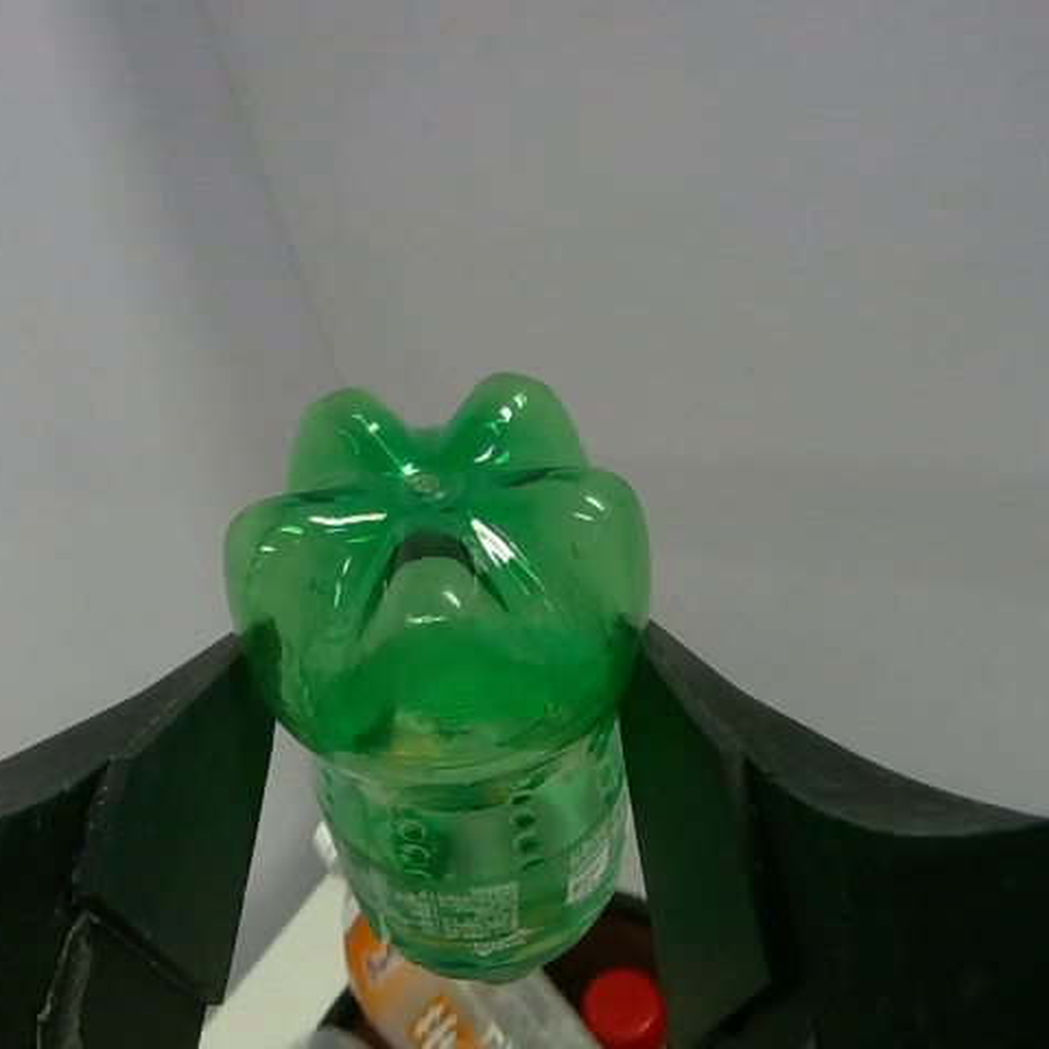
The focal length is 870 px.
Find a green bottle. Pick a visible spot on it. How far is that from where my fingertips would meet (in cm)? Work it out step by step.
Where the fingertips would meet: pixel (448, 642), depth ≈ 14.9 cm
Green bottle: pixel (438, 599), depth ≈ 11.3 cm
Forward = object depth - fingertip depth = 11.3 - 14.9 = -3.6 cm
Right of the fingertips ≈ 0.0 cm
Down from the fingertips ≈ -1.0 cm
Distance = sqrt(forward^2 + right^2 + down^2) = sqrt((-3.6)^2 + 0.0^2 + (-1.0)^2) = 3.7 cm
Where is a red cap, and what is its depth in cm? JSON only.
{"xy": [621, 1006], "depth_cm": 34.0}
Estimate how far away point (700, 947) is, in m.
0.097
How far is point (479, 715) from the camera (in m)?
0.116
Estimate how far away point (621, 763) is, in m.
0.151
